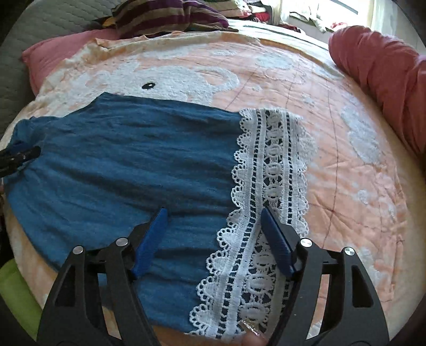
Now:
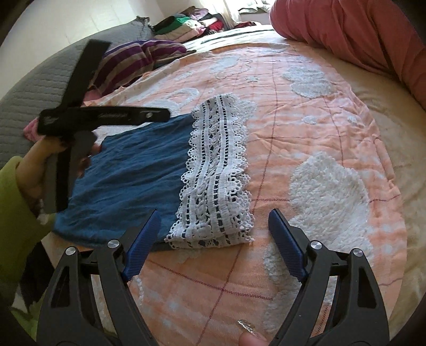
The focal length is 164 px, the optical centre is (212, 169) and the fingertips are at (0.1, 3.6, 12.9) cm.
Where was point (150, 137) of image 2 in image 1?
[166, 124]
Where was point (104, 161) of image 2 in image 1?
[90, 133]
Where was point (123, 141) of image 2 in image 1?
[123, 110]
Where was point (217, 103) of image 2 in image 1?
[282, 126]
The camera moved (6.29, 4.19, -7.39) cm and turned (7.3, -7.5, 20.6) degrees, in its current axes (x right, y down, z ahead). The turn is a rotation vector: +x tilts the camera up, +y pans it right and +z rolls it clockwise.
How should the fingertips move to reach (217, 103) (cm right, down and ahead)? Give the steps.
Match in image 1: (282, 126)
Lens distortion: small
Without the rotation = (282, 126) rotated by (-7.3, 7.5, -20.6) degrees = (289, 119)
Parallax in x = 289 - 217 = 72 px
Pixels from centre = 289 - 212 = 77 px
Depth = (focal length * move right - pixels from centre * move ahead) / parallax = (164 * 6.29 - 77 * (-7.39)) / 72 = (1031.56 - (-569.03)) / 72 = 1600.59 / 72 = 22.2 cm
Right of the camera ≈ 0.7 cm
Down from the camera ≈ -9.5 cm
Offset = (right, down, depth) - fingertips = (0.7, -9.5, 22.2) - (0.1, 3.6, 12.9) = (0.6, -13.1, 9.3) cm
If I closed now, would that point be between the fingertips? no
